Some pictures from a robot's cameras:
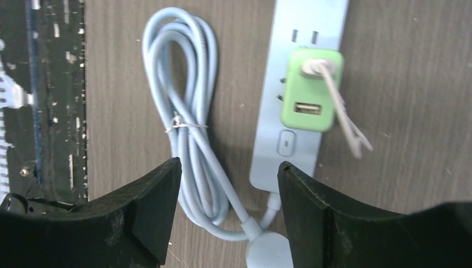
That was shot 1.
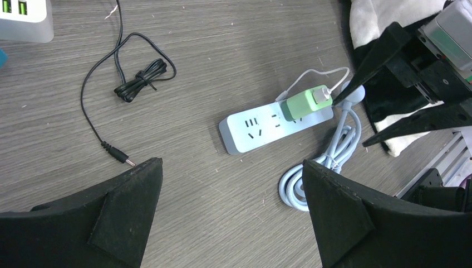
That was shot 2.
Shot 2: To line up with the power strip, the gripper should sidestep left.
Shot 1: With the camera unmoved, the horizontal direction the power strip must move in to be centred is left.
